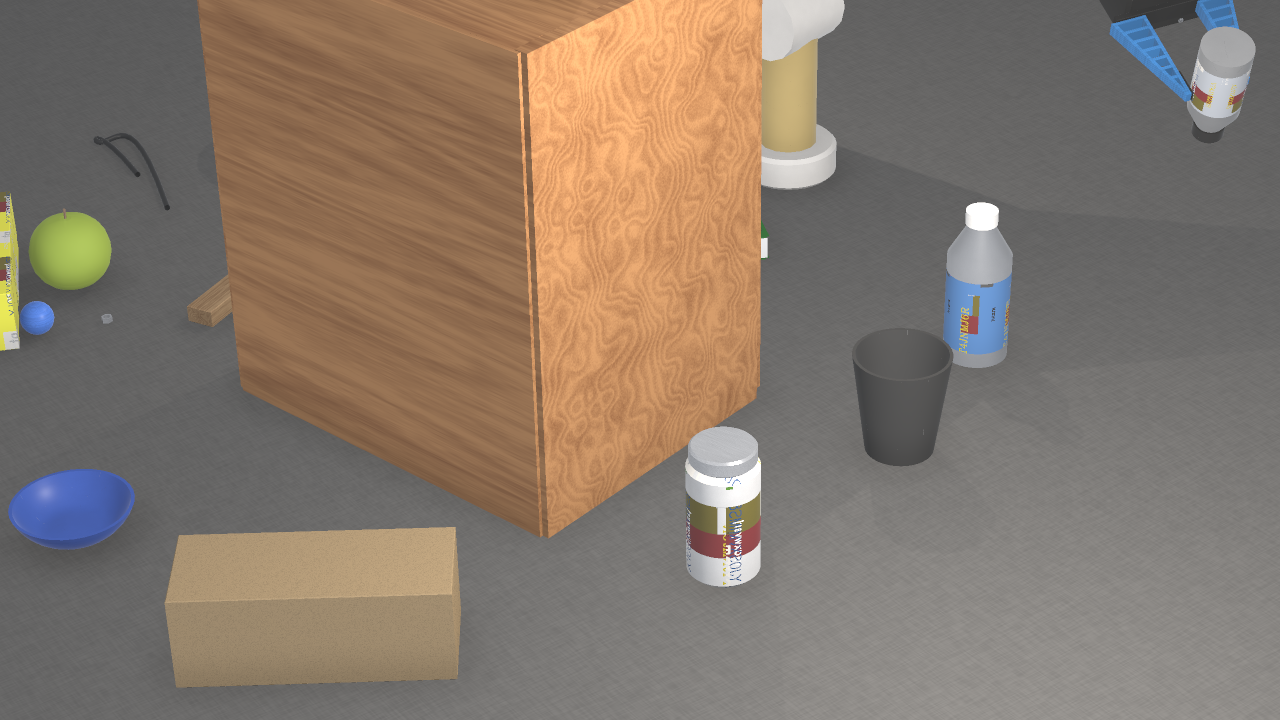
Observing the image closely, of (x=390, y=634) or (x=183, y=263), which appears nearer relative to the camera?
(x=390, y=634)

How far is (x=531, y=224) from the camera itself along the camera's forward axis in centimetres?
215.4

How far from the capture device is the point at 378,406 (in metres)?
2.390

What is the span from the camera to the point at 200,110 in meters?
3.021

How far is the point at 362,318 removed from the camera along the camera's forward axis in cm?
235.1

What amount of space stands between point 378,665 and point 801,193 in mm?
887

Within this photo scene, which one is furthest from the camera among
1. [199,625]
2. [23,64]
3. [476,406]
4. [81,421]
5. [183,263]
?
[23,64]

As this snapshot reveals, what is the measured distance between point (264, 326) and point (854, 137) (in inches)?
30.55

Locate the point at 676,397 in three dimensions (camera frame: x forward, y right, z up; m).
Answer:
(2.392, 0.032, -0.033)

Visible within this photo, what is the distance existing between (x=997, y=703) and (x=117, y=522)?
2.475ft

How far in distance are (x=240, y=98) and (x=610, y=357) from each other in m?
0.391

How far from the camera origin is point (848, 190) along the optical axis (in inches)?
111.55

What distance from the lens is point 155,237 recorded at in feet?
9.103

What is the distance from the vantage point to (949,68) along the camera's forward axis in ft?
10.093

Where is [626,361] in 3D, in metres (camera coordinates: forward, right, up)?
(2.314, -0.012, -0.001)

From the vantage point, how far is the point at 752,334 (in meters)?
2.453

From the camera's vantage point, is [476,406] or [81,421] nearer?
[476,406]

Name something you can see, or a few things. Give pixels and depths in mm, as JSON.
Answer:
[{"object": "box", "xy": [314, 607], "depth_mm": 2110}, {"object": "bottle", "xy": [978, 290], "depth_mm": 2488}]
